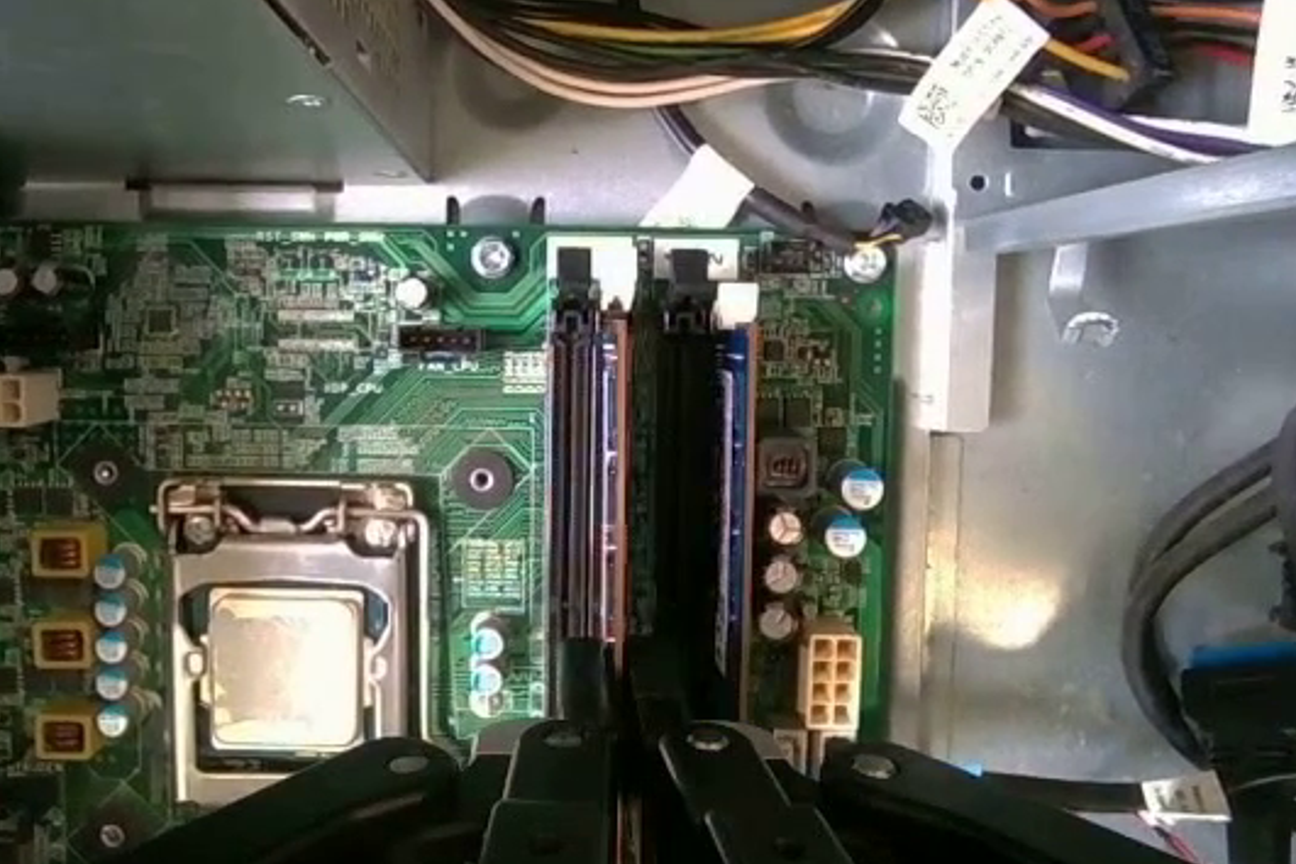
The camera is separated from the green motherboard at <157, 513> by 18.8 centimetres.
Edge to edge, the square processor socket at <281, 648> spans 3.1 centimetres.
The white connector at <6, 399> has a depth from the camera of 17.8 centimetres.
